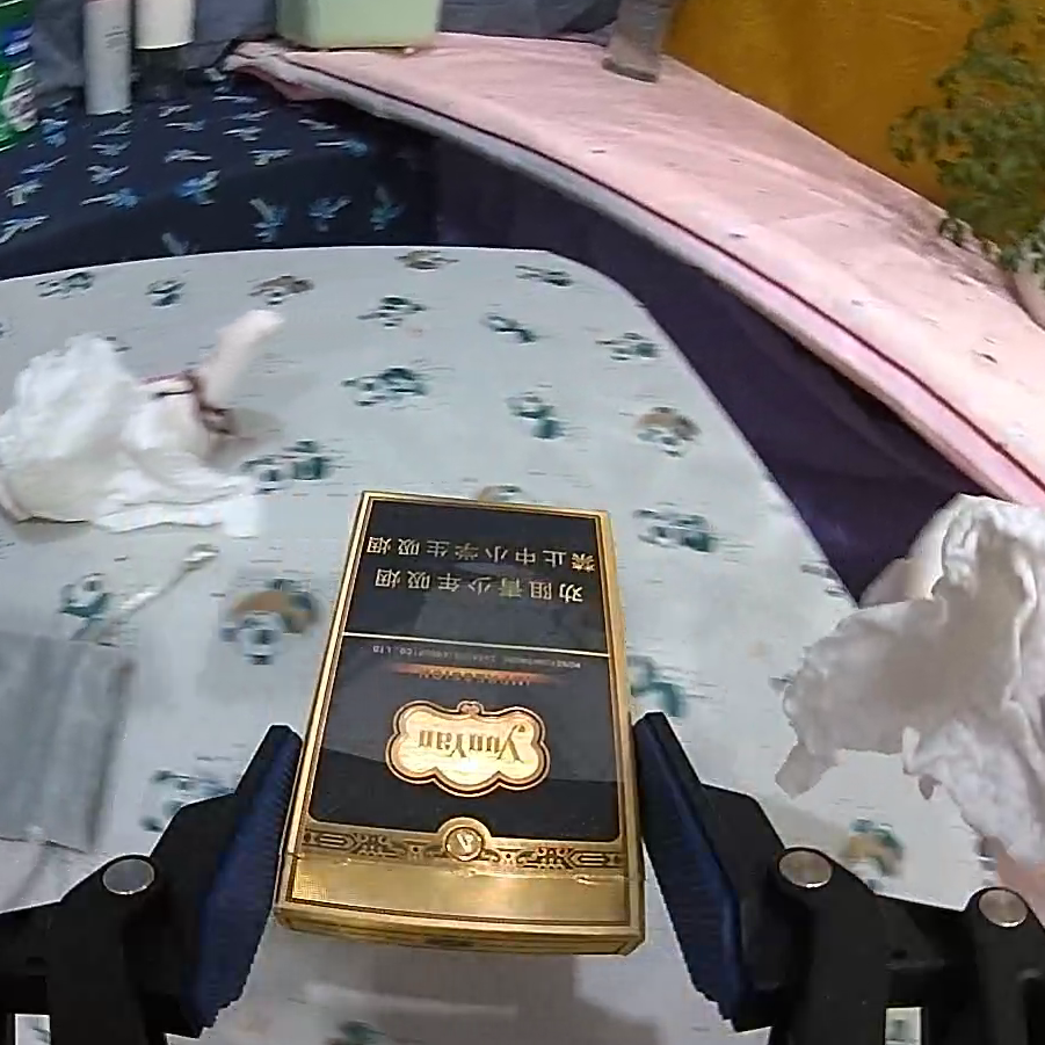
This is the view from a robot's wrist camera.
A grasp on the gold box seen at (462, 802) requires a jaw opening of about 5.3 cm.
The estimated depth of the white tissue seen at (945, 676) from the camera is 10.3 cm.
